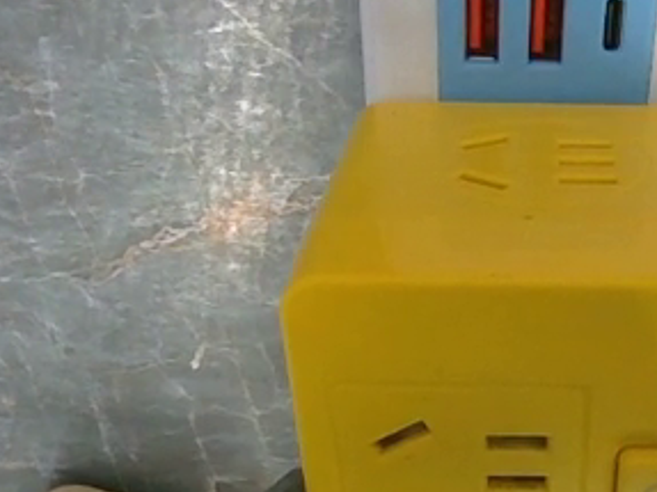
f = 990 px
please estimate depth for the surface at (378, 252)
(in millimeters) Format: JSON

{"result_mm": 116}

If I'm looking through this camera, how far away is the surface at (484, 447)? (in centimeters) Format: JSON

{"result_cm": 11.9}

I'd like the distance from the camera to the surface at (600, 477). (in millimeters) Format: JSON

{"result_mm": 118}

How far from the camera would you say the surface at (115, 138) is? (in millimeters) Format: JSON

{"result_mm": 206}

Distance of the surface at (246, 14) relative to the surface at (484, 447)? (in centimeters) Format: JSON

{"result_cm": 10.2}

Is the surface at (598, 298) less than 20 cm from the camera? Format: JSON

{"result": true}

